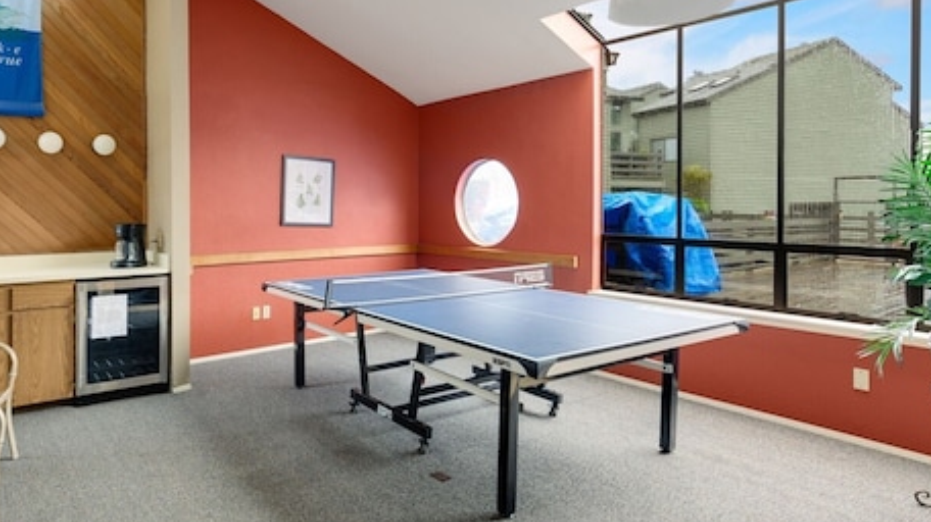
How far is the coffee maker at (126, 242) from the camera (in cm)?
431.2
